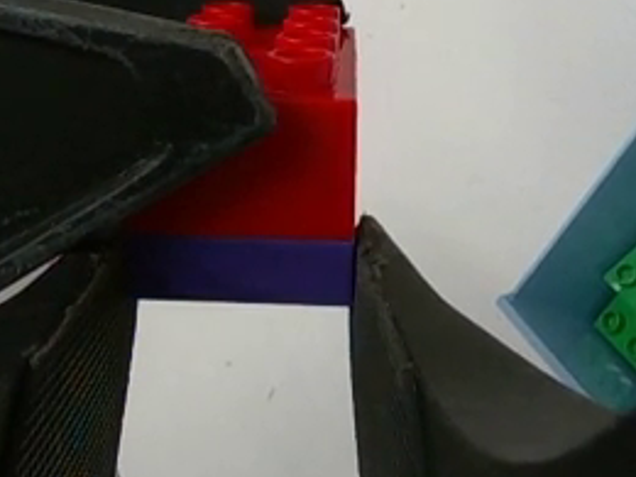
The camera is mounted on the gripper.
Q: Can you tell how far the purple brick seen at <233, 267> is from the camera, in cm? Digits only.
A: 13.2
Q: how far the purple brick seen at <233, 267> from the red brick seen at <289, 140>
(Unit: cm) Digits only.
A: 2.0
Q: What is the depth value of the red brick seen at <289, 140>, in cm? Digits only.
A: 12.4
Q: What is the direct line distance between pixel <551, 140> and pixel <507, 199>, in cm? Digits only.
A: 3.8
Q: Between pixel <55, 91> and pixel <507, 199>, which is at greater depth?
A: pixel <507, 199>
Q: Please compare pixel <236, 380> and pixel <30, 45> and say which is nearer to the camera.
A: pixel <30, 45>
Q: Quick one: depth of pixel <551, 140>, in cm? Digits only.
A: 48.3
